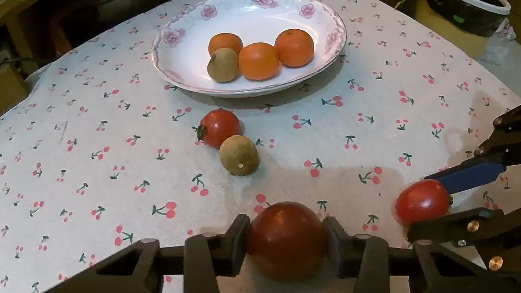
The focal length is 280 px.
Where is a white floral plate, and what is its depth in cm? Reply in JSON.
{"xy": [192, 59], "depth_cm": 25.3}
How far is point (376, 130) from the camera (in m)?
0.213
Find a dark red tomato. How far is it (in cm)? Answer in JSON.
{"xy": [287, 240], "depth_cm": 12.8}
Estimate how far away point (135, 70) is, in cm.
26.0
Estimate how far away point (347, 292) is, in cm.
14.5
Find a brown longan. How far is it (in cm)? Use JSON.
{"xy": [222, 65], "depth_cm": 21.7}
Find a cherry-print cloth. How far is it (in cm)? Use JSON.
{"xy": [378, 75], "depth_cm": 24.9}
